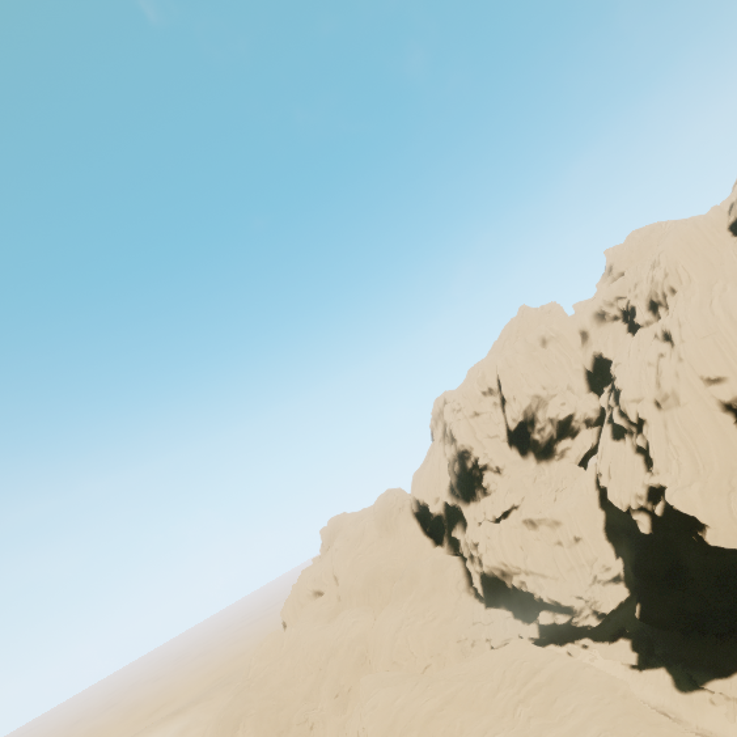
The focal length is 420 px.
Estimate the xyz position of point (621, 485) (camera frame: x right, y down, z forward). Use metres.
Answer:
(30.43, 14.15, 49.77)

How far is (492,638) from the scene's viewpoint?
6021cm

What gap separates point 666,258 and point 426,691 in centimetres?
5704

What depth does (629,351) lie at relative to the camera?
56129 millimetres

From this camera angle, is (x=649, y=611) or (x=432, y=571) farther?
(x=432, y=571)

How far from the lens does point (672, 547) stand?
4508cm

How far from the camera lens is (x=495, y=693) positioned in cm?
3793

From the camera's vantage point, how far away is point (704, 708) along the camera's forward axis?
1614 inches

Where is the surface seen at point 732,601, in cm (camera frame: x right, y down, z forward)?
(3586, 2304, 4034)

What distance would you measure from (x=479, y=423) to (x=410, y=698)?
36739 mm

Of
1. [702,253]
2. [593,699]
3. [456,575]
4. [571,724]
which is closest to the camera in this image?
[571,724]

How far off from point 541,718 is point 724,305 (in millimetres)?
43290

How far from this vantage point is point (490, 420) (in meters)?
64.8

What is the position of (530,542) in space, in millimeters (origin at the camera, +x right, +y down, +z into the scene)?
(22438, 24155, 56895)

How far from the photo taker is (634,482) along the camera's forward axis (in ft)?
156

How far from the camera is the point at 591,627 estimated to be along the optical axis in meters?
53.4

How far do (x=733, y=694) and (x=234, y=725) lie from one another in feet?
204

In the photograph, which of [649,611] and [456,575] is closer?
[649,611]

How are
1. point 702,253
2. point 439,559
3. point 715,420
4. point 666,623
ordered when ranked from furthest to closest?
point 439,559 > point 702,253 > point 666,623 > point 715,420

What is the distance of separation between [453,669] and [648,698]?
68.8ft

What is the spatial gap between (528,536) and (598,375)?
28455 mm

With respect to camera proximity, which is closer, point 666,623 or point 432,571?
point 666,623

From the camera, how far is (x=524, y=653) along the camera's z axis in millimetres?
43488
